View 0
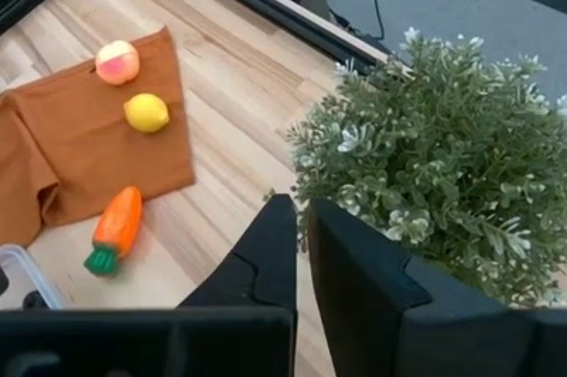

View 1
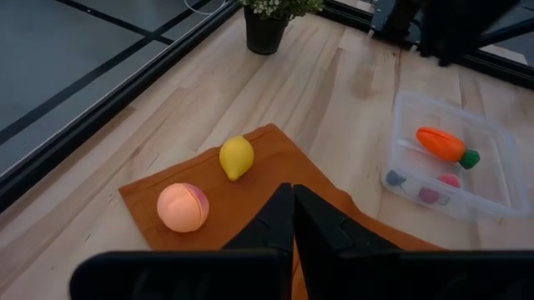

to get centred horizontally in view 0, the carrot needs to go right.
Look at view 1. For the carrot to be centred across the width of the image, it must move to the left.
